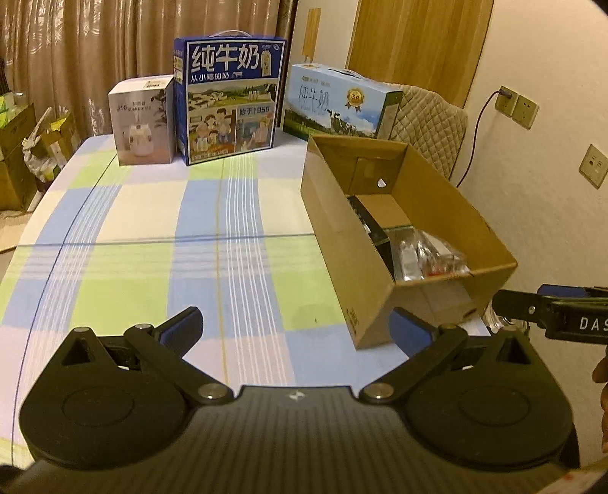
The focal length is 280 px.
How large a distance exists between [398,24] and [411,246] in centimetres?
68.0

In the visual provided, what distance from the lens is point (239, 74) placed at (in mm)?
493

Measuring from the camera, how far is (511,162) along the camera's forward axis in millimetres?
684

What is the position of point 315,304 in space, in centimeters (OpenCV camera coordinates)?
(2.4, 8.3, 36.7)

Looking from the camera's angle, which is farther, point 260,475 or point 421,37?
point 421,37

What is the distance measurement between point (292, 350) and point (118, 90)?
1.874 feet

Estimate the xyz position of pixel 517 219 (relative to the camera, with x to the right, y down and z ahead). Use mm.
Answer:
(687, -65, 688)

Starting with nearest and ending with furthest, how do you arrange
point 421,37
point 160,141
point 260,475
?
point 260,475 → point 160,141 → point 421,37

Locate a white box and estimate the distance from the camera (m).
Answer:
(143,122), 0.485 m

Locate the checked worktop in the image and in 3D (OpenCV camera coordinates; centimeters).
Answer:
[160,243], at (-21.1, 0.5, 40.4)

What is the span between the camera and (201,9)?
3.374 feet

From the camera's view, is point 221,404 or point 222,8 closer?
point 221,404

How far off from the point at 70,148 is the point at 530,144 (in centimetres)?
164.2

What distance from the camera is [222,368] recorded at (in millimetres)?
283

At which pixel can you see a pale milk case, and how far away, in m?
(338, 103), 0.616 m

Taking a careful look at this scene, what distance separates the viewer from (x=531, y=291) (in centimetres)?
63.8

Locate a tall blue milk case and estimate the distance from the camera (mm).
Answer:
(230, 99), 521 mm

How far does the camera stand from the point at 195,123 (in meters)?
0.513

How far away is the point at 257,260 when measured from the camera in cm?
41.0

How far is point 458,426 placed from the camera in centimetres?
4.2

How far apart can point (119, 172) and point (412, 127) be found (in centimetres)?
82.8
